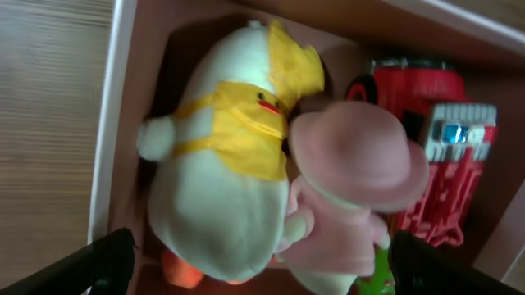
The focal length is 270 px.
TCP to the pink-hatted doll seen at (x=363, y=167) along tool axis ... 3.3 cm
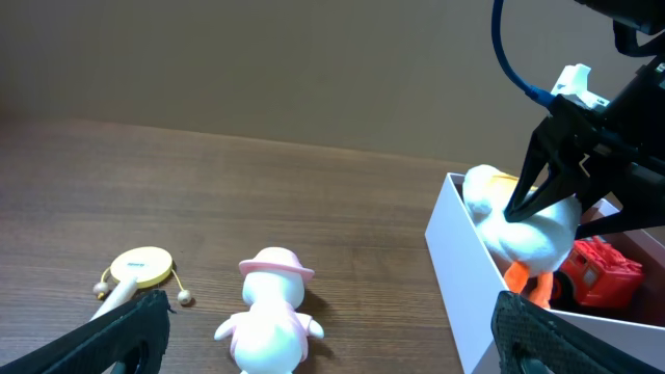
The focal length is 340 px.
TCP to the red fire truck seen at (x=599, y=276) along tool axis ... 17.3 cm
